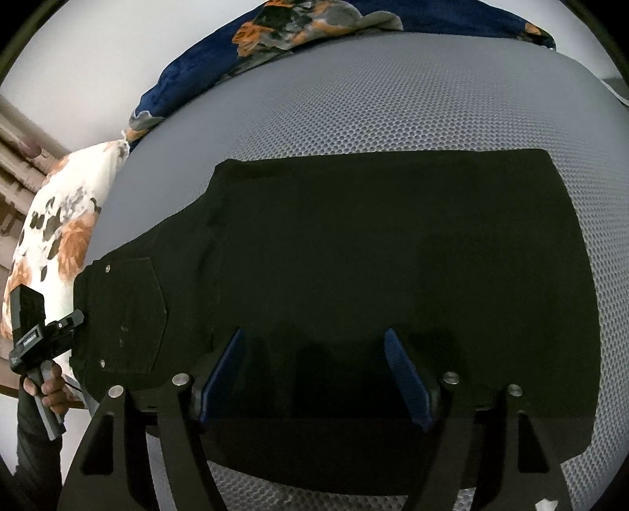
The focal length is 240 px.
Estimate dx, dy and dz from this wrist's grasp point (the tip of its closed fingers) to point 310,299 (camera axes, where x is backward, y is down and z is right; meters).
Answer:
(-0.003, -0.018, -0.003)

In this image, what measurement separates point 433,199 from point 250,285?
0.124 metres

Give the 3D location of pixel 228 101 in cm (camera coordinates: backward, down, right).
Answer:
(-29.7, -25.7, -13.3)

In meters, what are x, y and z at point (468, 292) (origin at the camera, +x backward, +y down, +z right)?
(-0.106, 0.014, 0.080)

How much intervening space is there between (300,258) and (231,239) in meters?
0.057

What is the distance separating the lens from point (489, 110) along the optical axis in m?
0.139

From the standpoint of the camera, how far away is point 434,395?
6.3 centimetres

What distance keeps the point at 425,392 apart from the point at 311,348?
0.070 meters

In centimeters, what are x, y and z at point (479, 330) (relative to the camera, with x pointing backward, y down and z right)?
(-9.8, 3.3, 8.4)

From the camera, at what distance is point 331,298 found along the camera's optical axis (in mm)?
129

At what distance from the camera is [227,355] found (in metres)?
0.091

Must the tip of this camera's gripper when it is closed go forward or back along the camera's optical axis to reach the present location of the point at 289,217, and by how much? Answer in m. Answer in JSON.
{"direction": "forward", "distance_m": 0.023}

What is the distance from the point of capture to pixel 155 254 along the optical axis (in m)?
0.195

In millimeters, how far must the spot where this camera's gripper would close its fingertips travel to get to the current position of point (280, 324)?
21

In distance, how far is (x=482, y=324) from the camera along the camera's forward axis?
98 mm

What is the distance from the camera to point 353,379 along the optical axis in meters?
0.112

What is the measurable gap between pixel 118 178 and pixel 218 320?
0.533m

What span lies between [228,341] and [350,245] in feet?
0.269

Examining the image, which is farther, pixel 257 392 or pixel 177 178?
pixel 177 178

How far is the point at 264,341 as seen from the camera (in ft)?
0.436

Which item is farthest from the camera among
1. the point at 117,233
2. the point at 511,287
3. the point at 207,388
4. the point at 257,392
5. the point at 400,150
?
the point at 117,233

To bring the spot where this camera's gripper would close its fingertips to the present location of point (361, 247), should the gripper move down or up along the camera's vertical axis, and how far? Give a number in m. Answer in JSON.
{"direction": "up", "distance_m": 0.046}

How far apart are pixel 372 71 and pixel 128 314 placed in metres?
0.375

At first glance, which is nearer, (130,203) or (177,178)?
(177,178)

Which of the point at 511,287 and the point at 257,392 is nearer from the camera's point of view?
the point at 511,287

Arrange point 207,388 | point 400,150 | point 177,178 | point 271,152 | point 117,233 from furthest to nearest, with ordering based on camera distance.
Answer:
point 117,233, point 177,178, point 271,152, point 400,150, point 207,388

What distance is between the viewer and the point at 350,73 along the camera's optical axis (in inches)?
8.49
